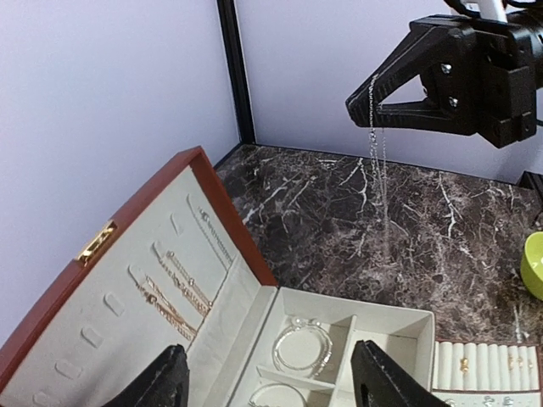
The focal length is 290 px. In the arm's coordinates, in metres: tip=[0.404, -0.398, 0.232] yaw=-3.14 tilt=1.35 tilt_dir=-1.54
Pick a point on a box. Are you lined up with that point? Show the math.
Box: pixel (93, 332)
Where the gripper would land if lowered straight down: below the image
Error right in the image ≈ -0.110 m
Error up in the image ≈ 0.027 m
Image right, in the arm's axes = (cos(yaw), sin(yaw)) = (cos(-3.14), sin(-3.14)) = (-1.000, -0.002)
Image up, in the arm's axes = (-sin(yaw), cos(yaw)) = (0.002, -1.000)
Move = error right * image right + error up * image up = -0.110 * (-1.000, -0.002) + 0.027 * (0.002, -1.000) = (0.110, -0.027) m
Target = tip + move = (0.404, -0.398) + (0.110, -0.027) = (0.514, -0.425) m
Distance to move = sqrt(0.110^2 + (-0.027)^2) = 0.113 m
Lined up (within 0.02 m)? 0.113 >= 0.02, so no
